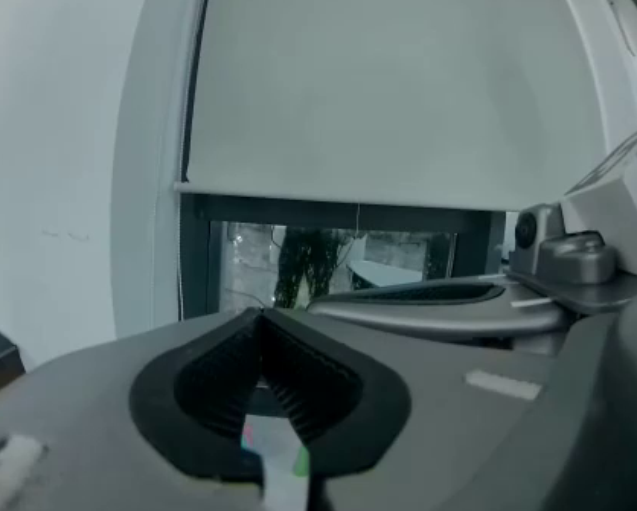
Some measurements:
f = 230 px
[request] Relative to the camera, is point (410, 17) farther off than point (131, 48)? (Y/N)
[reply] Y
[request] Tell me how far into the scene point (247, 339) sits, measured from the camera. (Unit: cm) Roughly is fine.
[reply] about 10 cm
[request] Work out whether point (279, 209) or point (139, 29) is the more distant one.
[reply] point (279, 209)
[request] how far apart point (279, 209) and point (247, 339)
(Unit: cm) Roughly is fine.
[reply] about 43 cm
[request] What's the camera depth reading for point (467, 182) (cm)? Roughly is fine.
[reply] about 49 cm
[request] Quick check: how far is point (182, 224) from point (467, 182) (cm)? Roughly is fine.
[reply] about 64 cm
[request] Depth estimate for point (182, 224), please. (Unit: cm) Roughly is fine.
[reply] about 43 cm
